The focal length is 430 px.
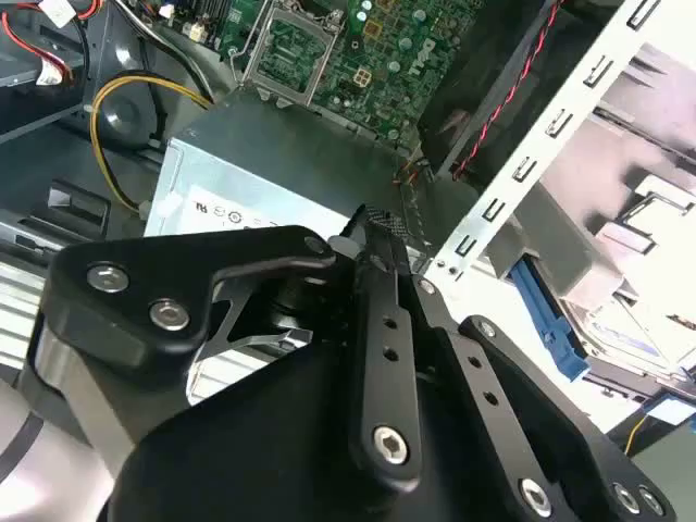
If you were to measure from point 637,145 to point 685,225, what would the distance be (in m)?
0.104

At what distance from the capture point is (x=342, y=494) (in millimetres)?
61

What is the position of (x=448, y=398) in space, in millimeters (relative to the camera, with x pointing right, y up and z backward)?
(21, -29, -88)

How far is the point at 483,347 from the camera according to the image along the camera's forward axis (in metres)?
0.111

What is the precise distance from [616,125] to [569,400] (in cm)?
29.8

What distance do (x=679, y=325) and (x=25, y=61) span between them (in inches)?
23.76

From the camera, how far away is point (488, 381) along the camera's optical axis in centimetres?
8.8

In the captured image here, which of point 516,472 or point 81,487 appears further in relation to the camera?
point 81,487

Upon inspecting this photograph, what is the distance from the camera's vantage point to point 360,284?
0.106 meters

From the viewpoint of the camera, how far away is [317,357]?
0.087 metres

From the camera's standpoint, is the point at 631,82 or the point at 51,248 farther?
the point at 631,82

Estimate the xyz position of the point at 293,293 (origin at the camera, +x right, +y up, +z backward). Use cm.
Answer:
(-1.3, -0.8, -10.8)

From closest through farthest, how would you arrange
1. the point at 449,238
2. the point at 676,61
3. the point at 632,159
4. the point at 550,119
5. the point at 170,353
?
the point at 170,353
the point at 550,119
the point at 449,238
the point at 676,61
the point at 632,159

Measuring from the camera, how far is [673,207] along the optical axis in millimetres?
354

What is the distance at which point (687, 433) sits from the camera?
168.4 cm

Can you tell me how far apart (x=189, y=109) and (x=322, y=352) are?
31.0 cm

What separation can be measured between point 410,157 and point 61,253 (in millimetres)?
293

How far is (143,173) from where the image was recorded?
1.135 feet

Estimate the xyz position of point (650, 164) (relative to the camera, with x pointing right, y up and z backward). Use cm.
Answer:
(24.8, 7.7, -34.7)

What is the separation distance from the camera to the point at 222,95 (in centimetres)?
33.0

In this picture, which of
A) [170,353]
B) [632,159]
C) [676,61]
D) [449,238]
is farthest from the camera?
[632,159]

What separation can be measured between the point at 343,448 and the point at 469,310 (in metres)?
0.404
